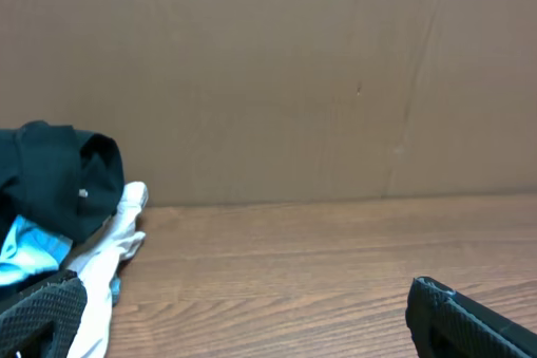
In this image, the black garment located at (10, 172) sits on the gripper's left.
The along-axis distance from the fingertips to the light blue printed garment located at (36, 248) works out to 0.199 meters.
From the end effector fingertips to the fabric located at (94, 258) it is 0.367 meters.
To be level with the black garment located at (10, 172), the gripper must still advance 0.224 meters.
